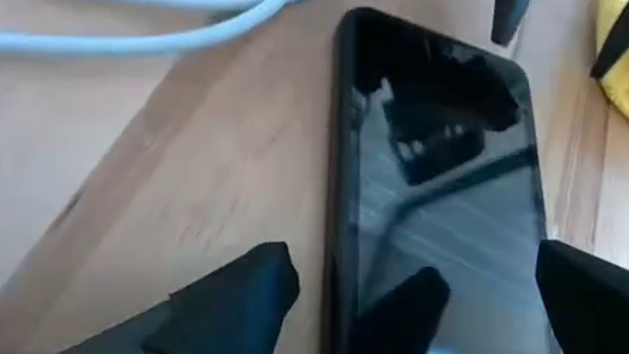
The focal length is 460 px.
Question: What's the forward offset of the glossy black smartphone seen at column 442, row 226 from the fingertips along the tool axis? Answer in a sentence.
Answer: Counting only the direction the gripper points, the glossy black smartphone seen at column 442, row 226 is ahead of the jaw tips by 0.015 m.

Question: In the picture from the camera on the wrist, what's the up/down difference between the glossy black smartphone seen at column 442, row 226 and the gripper's direction line? Answer in a sentence.
Answer: In gripper coordinates, the vertical delta from the gripper's pointing axis to the glossy black smartphone seen at column 442, row 226 is 0.003 m up.

Question: Sideways adjustment for the glossy black smartphone seen at column 442, row 226? Answer in a sentence.
Answer: The lateral move that lines the hand up with the glossy black smartphone seen at column 442, row 226 is 0.008 m to the right.

